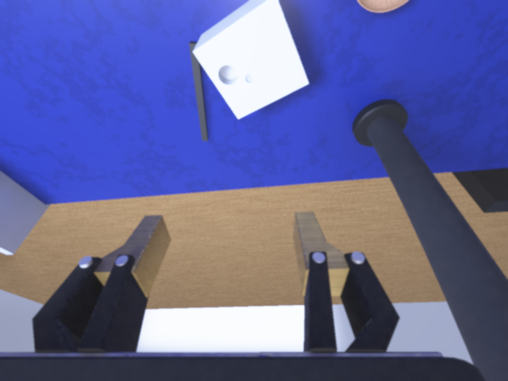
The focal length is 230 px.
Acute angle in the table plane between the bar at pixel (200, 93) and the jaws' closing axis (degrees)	84 degrees
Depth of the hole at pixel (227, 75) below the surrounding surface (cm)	1.9 centimetres
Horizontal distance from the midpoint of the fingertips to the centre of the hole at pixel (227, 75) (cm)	3.3 centimetres
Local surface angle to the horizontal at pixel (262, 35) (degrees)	0 degrees
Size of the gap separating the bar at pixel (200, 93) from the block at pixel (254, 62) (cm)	1.0 centimetres
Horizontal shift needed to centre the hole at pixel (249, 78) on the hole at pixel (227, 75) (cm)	2.9 centimetres
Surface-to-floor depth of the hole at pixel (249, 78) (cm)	0.6 centimetres
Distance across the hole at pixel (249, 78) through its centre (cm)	1.2 centimetres
